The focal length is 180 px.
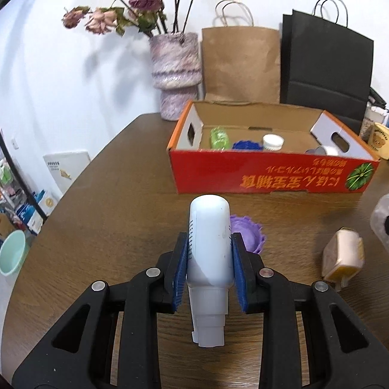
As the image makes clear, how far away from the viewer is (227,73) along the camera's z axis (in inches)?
15.48

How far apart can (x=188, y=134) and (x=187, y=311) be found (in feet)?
0.831

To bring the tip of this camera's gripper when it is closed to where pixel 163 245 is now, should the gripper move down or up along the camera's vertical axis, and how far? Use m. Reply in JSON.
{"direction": "down", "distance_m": 0.025}

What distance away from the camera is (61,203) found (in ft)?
0.866

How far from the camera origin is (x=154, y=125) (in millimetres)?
454

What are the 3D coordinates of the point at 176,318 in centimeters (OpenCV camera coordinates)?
(-1.9, 11.1, 13.8)

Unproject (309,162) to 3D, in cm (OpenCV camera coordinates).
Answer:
(14.2, -4.0, 19.4)

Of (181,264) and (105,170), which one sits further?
(105,170)

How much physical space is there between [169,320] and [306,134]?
0.460 metres

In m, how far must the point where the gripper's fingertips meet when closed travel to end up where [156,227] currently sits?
0.103

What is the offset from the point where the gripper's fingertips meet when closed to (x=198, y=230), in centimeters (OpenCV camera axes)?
(-0.8, -1.0, -2.2)

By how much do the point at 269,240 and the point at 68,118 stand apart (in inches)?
33.86

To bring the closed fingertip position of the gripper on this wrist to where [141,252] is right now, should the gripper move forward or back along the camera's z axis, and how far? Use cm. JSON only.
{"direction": "forward", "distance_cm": 6.1}

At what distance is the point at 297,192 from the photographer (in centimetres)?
23.7

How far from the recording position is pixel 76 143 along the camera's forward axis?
709 millimetres

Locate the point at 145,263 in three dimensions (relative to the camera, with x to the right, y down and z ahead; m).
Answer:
(-0.053, 0.074, 0.182)

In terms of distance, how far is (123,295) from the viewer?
67mm

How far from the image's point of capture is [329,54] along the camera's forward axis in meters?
0.248

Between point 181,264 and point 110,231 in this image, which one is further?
point 110,231

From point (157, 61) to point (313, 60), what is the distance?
0.370 m

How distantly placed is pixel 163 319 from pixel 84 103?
75.3 cm

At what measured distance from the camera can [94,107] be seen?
574 millimetres

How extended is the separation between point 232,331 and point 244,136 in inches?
13.78

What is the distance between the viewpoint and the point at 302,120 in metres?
0.359

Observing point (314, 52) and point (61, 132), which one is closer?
point (314, 52)

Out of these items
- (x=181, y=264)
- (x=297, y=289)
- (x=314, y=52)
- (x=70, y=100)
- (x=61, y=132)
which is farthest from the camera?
(x=61, y=132)

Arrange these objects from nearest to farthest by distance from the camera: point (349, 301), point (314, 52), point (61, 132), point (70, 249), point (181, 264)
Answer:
1. point (181, 264)
2. point (349, 301)
3. point (70, 249)
4. point (314, 52)
5. point (61, 132)
